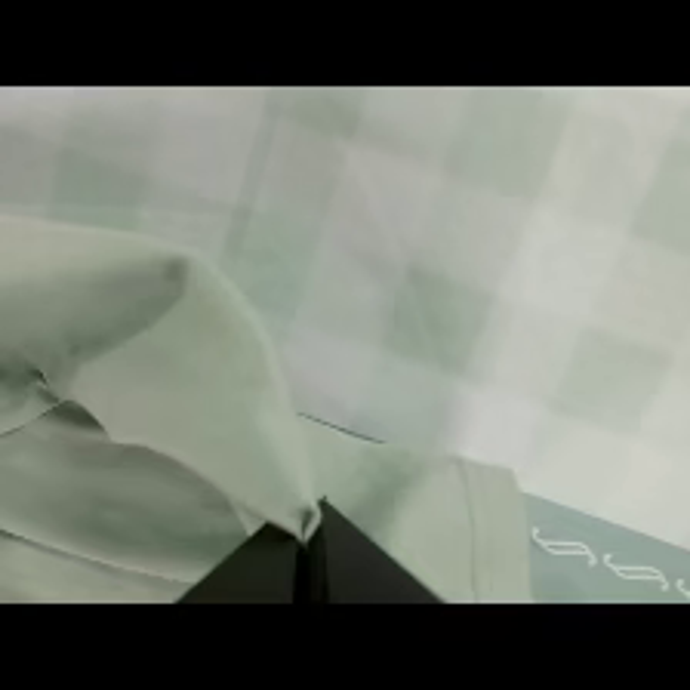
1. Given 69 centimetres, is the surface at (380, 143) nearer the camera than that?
yes
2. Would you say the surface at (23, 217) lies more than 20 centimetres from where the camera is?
yes
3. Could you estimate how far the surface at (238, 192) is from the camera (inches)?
12.2 inches
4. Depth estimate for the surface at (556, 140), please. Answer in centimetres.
28.8 centimetres
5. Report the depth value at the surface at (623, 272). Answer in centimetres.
29.9 centimetres
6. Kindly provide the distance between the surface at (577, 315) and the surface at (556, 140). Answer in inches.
2.9 inches
